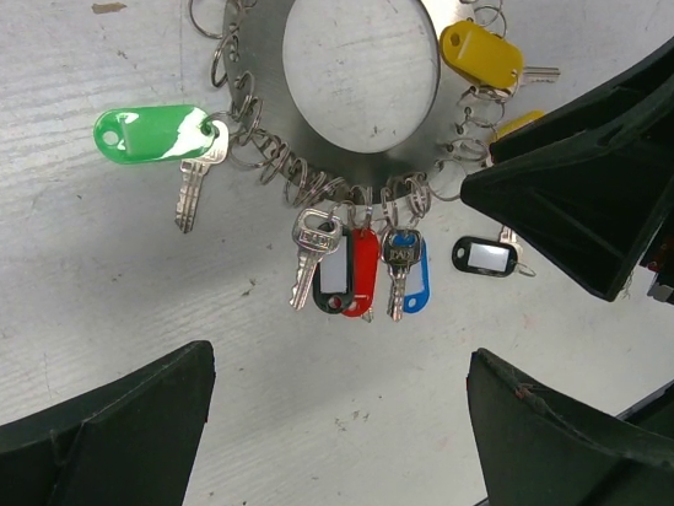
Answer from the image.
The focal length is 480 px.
From the fingertips, the distance to the red tag comes to 0.12m.
From the fingertips, the distance to the yellow key seen at (x=478, y=54) comes to 0.19m.
